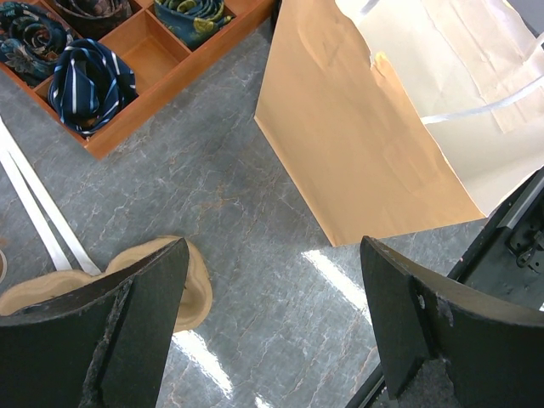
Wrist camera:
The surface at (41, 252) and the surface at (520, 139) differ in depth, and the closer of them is the surface at (520, 139).
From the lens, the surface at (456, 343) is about 0.070 metres away.
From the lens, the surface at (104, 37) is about 0.399 metres away.
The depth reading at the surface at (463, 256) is 0.491 metres.
